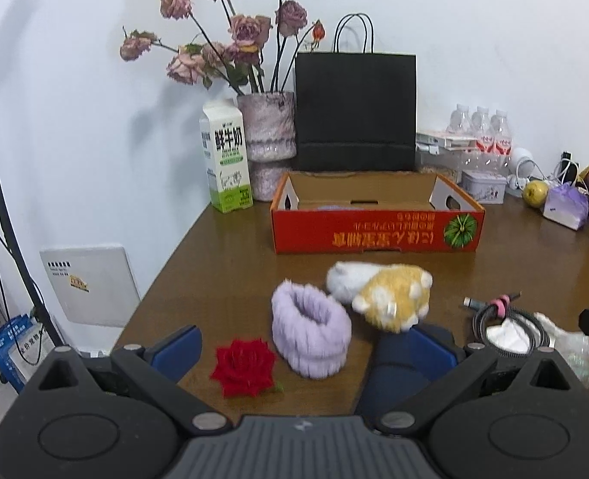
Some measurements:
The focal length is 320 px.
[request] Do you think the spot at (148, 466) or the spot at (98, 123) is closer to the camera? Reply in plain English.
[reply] Pretty sure it's the spot at (148, 466).
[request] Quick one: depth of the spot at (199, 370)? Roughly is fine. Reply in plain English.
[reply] 28 centimeters or so.
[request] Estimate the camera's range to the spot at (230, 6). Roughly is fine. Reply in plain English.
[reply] It's about 62 centimeters away.
